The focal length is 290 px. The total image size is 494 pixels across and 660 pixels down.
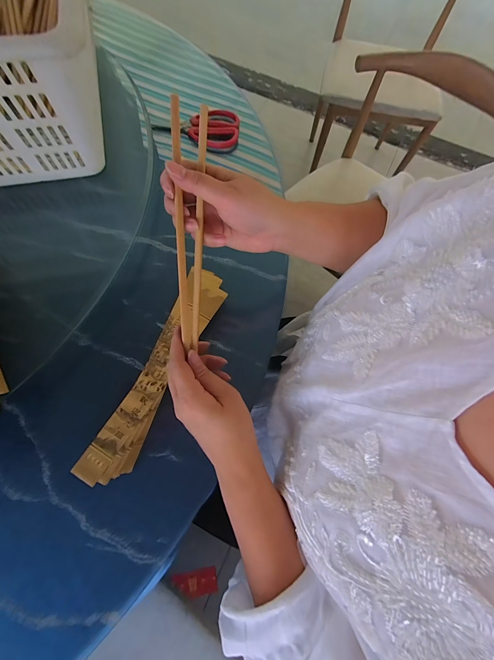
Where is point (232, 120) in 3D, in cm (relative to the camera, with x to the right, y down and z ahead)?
(-2.6, -38.0, 52.5)

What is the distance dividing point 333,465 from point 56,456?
30.0cm

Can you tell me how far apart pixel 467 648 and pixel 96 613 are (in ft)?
1.026

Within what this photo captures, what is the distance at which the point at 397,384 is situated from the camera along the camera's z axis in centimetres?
20.4

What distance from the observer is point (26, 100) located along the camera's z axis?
0.312 metres

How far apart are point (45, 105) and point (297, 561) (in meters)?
0.529

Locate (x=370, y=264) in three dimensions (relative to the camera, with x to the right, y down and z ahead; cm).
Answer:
(12.3, -6.5, 28.8)

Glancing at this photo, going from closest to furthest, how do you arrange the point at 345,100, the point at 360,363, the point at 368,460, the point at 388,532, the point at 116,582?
the point at 388,532
the point at 368,460
the point at 360,363
the point at 116,582
the point at 345,100

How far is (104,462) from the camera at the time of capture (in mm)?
306

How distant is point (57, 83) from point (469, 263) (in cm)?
45.6

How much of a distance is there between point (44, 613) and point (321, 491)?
0.968 ft

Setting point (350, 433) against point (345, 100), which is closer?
point (350, 433)

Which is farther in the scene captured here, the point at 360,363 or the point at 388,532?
the point at 360,363

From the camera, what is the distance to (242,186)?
25.5 cm

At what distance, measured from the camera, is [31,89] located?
0.302 meters

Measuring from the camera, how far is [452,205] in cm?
21.3

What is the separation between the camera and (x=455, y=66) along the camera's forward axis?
0.686 metres

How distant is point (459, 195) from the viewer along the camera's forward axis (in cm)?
21.0

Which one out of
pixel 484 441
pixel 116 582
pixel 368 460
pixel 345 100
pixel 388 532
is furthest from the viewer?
pixel 345 100

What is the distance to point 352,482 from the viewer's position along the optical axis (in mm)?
213

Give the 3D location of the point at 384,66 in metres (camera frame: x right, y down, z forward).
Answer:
(0.354, -0.676, 0.741)

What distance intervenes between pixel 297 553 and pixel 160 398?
205 millimetres

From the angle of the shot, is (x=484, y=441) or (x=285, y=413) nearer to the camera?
(x=484, y=441)
